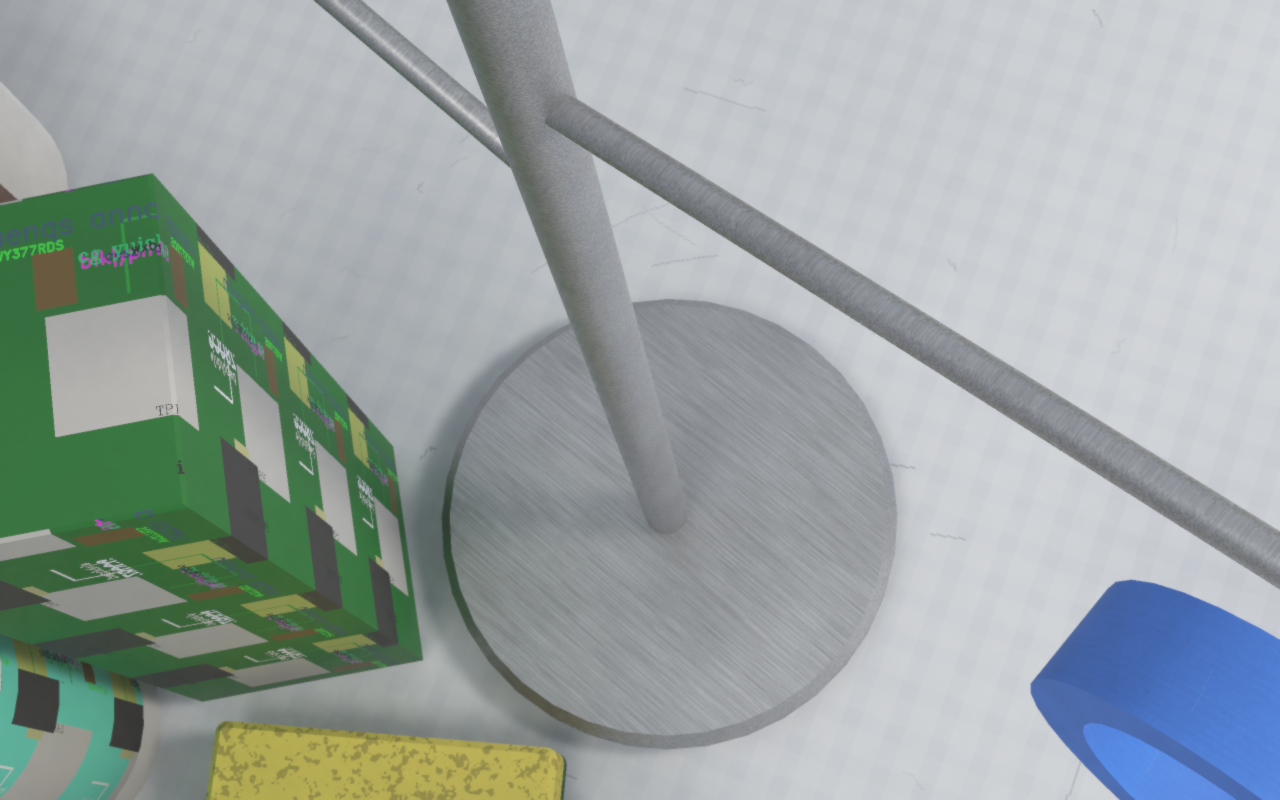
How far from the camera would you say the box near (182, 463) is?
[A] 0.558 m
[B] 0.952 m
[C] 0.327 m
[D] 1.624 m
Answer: [C]
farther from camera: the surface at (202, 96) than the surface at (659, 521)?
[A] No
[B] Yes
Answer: [B]
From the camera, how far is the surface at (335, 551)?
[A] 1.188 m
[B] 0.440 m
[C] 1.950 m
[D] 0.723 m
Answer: [B]
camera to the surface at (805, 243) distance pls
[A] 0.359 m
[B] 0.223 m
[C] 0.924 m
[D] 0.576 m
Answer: [B]
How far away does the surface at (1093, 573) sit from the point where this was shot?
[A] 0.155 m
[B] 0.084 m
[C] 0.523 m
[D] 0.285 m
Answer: [C]
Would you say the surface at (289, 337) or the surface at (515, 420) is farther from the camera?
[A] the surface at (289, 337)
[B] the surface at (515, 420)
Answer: [B]
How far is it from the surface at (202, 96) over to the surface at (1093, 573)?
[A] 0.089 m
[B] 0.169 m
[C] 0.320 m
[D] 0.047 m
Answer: [C]
